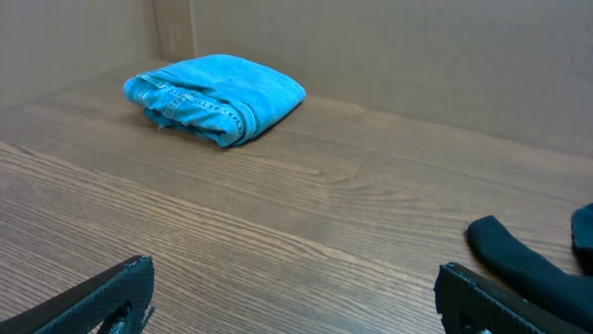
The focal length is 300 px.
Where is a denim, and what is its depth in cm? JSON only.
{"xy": [215, 96], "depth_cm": 42.8}
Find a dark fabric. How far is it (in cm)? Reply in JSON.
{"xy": [561, 291], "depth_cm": 26.8}
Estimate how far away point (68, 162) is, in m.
0.370
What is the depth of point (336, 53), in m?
0.571
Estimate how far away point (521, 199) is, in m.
0.411
